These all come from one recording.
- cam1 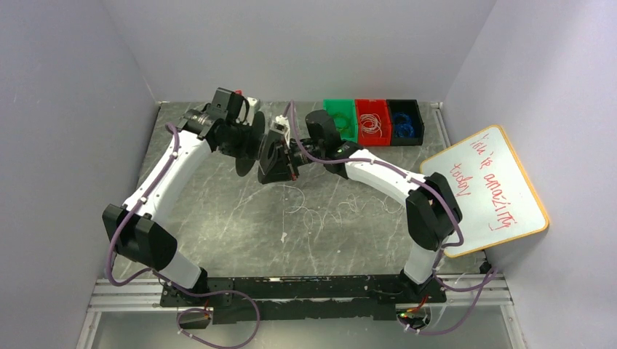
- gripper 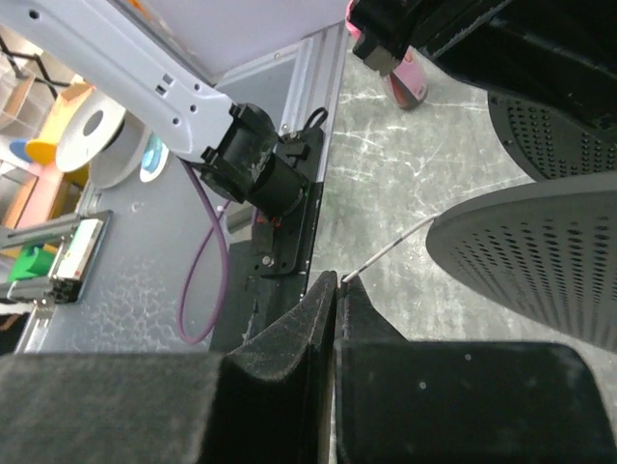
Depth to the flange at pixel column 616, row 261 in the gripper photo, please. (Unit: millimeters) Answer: ~81 mm
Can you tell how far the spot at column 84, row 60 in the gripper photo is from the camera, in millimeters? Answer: ~324 mm
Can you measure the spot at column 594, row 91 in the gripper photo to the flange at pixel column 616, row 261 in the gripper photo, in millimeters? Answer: ~61 mm
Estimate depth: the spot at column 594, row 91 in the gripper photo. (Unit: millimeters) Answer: ~114 mm
